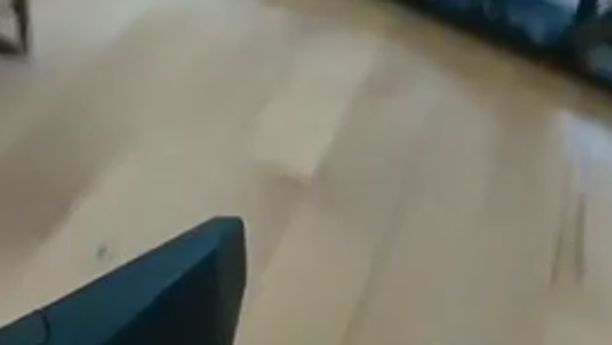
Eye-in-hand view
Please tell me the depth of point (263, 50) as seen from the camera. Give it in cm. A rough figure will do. 48 centimetres
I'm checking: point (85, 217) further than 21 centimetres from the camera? yep
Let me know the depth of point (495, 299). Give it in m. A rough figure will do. 0.39 metres
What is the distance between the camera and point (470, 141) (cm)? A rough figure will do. 46 centimetres
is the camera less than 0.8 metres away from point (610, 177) yep
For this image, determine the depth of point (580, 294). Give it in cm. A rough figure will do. 40 centimetres
